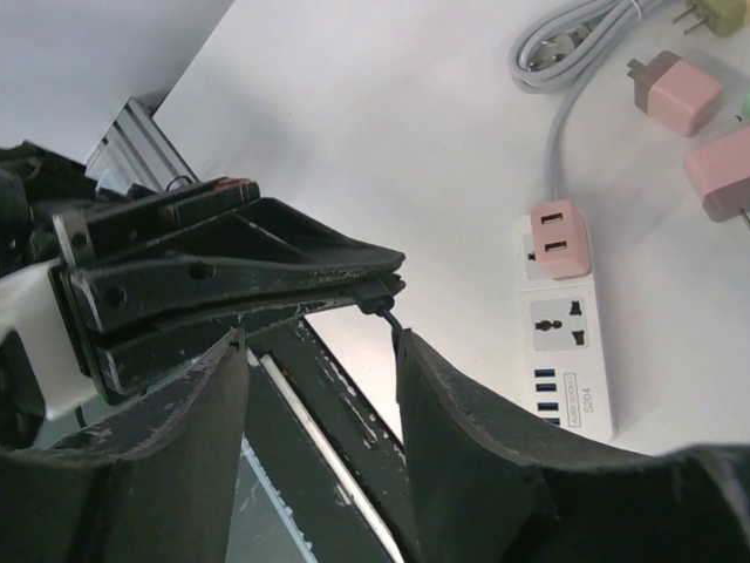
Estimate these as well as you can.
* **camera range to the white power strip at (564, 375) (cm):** 33
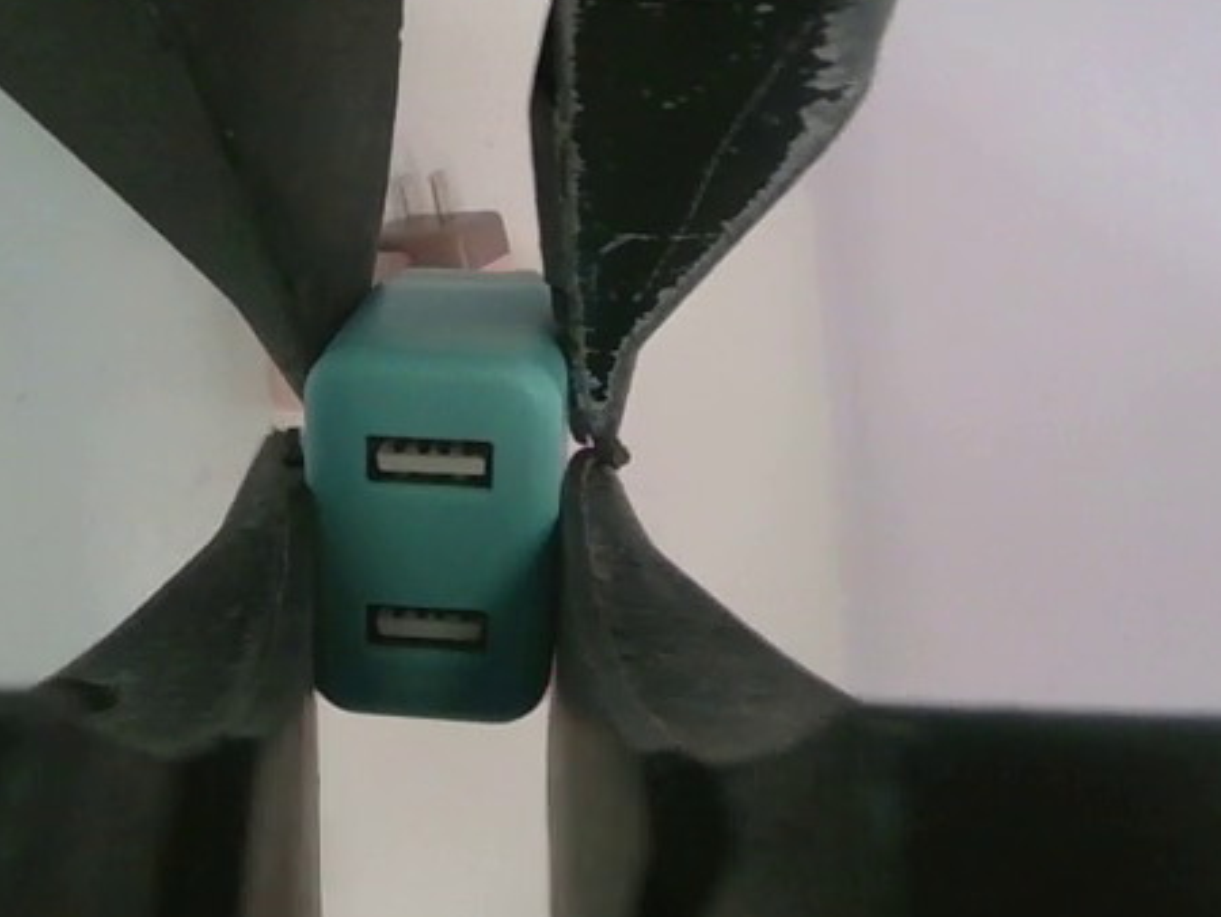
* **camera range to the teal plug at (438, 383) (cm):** 11
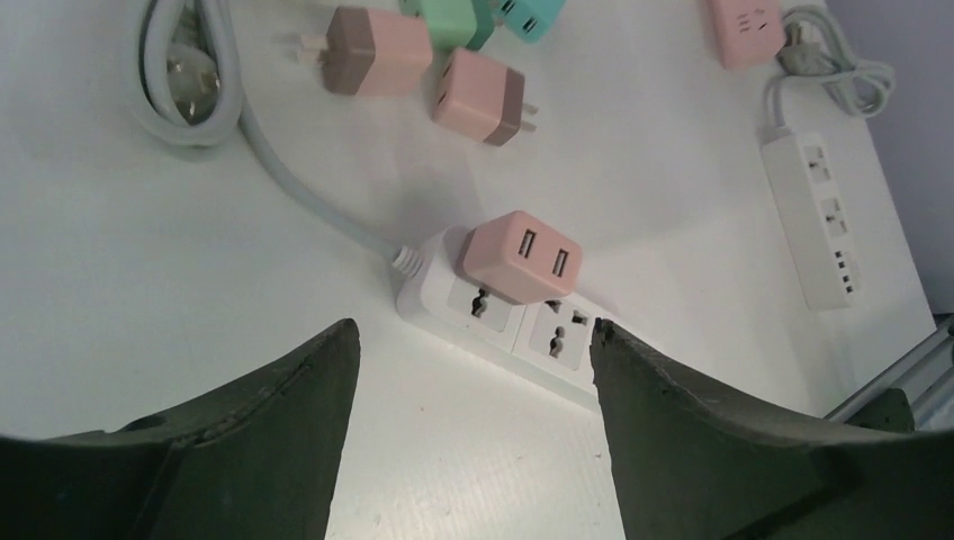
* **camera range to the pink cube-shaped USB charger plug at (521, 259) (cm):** 20
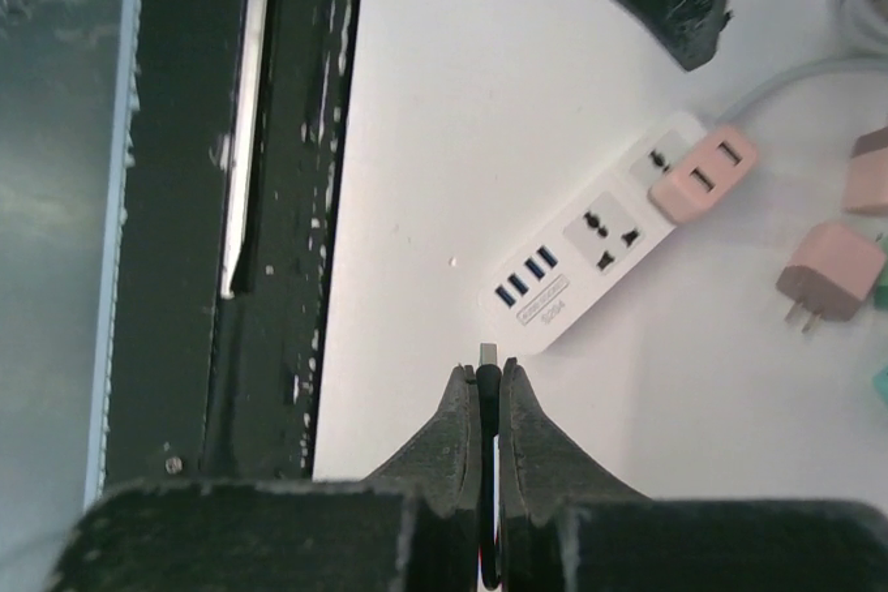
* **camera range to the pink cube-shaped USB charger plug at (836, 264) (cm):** 32
